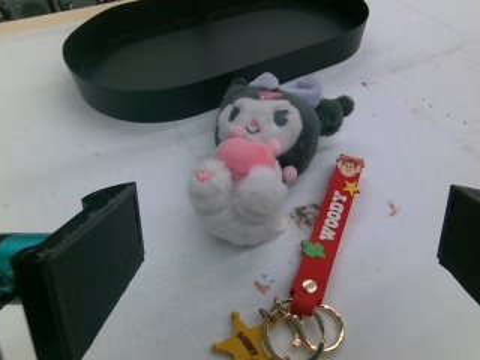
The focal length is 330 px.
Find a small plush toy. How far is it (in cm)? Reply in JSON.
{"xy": [276, 117], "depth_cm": 18.8}
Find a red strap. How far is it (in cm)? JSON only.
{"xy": [320, 246], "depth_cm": 18.0}
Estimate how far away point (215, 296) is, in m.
0.164
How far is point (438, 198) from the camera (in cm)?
21.2
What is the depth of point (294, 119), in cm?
18.9
